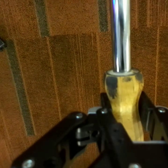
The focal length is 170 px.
- Roughly how far is the surface at [68, 87] from the surface at [67, 17] in the actual scene? Round it. Don't use digits.
- forty centimetres
- What depth would a depth sensor at the camera report for the surface at [64, 115]? Round it. Don't use digits.
- one hundred eleven centimetres
- Find the depth of the surface at [148, 35]. Round it. Don't use digits.
- ninety-seven centimetres
